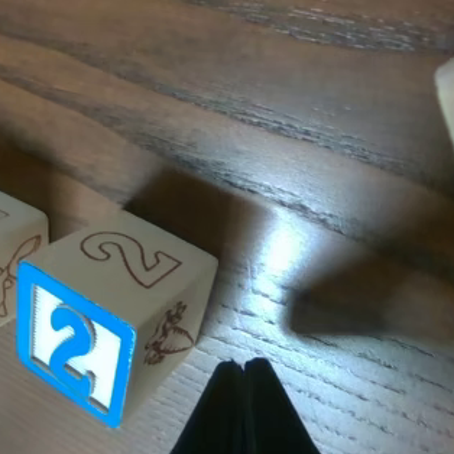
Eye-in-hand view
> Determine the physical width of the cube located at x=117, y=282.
~0.041 metres
